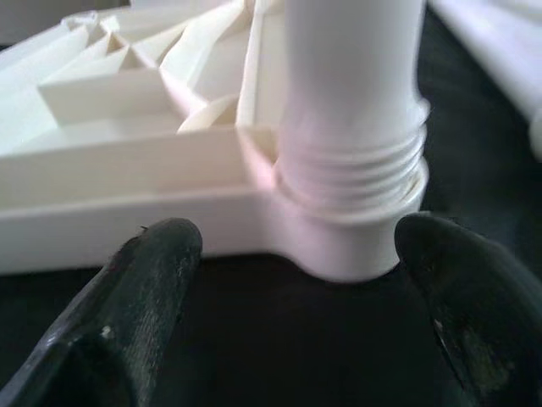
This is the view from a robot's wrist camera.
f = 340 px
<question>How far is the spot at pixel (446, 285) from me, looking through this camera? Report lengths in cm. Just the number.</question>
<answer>7.4</answer>
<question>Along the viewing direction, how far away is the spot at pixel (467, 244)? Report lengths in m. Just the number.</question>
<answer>0.073</answer>
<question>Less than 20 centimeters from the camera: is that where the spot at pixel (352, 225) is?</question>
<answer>yes</answer>
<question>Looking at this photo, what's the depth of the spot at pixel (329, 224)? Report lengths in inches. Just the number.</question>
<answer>4.6</answer>
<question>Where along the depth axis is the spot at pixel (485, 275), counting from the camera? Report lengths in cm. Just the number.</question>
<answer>6.5</answer>
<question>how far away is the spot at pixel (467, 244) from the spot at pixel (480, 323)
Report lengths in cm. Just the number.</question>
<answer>1.6</answer>
